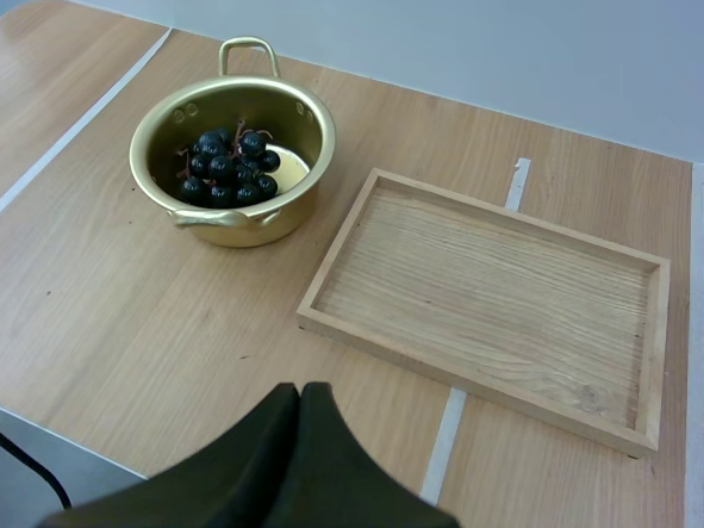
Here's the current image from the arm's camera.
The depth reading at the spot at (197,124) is 432 mm.
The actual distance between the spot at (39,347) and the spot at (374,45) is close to 427 mm.
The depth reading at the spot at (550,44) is 427 mm.
